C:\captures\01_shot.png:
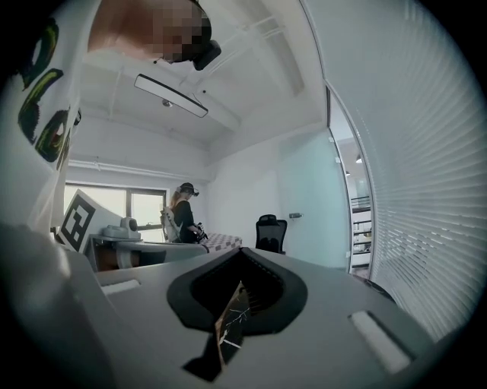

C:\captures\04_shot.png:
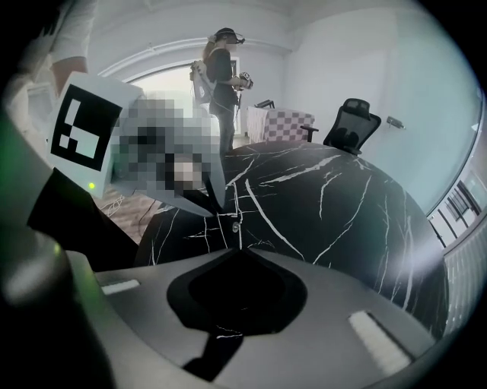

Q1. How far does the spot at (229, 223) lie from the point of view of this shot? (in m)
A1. 0.17

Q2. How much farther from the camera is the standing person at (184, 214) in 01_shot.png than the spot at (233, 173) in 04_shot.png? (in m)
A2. 1.07

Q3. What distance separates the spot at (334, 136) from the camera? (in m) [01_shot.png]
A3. 1.52

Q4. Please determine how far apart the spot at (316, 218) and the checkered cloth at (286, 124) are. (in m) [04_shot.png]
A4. 1.32

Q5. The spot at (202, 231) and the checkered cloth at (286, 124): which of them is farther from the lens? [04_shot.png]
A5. checkered cloth at (286, 124)

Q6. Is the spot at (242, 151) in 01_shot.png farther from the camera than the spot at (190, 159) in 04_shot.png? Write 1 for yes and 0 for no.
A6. 1

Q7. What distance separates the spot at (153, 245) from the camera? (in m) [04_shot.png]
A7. 0.14

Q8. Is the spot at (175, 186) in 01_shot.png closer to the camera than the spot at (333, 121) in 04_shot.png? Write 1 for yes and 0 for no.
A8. 0

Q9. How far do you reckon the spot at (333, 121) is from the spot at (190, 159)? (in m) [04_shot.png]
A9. 2.09

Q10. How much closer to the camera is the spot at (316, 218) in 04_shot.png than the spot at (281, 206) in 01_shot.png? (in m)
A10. 1.77

